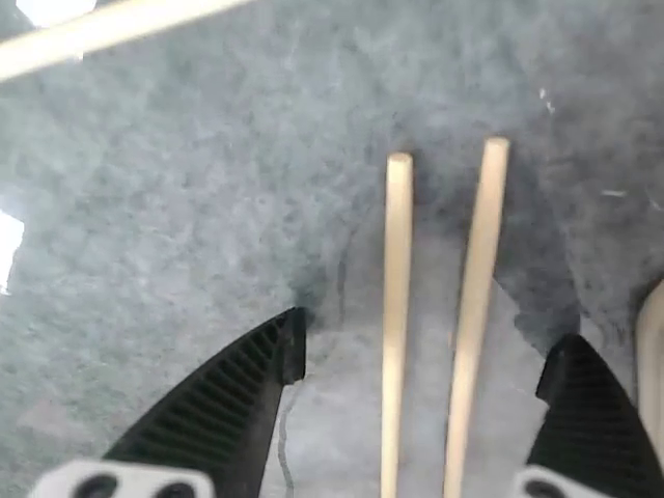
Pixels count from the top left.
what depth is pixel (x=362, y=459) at 0.162 m.
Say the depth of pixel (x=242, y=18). 0.082 m.
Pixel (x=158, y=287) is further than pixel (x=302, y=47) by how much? 0.039 m.
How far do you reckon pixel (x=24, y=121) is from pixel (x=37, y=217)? 0.025 m.
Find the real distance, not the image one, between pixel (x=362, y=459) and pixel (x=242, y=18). 0.140 m.
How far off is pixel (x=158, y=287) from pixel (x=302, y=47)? 0.073 m.
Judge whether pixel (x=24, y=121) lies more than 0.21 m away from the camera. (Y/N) N.
